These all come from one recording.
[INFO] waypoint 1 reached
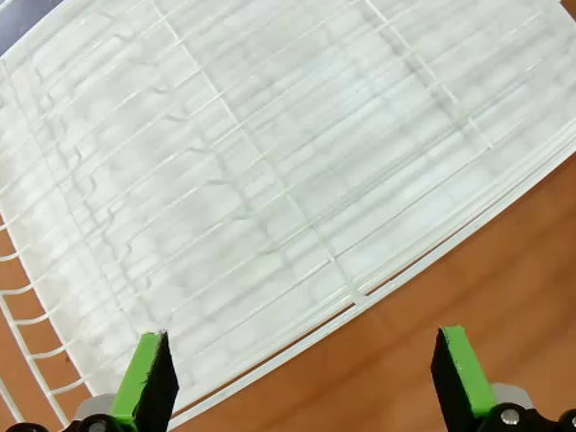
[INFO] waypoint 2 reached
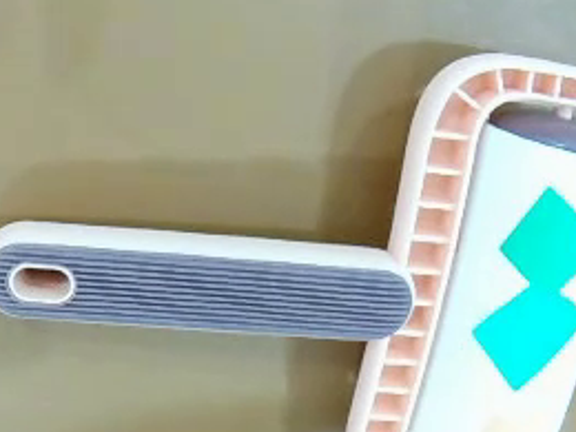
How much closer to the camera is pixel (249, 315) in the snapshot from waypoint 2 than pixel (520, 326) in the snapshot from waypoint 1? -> 5.4cm
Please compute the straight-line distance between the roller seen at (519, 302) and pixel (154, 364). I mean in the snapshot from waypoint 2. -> 10.6cm
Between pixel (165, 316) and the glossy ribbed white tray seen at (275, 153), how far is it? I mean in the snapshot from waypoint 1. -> 13.1cm
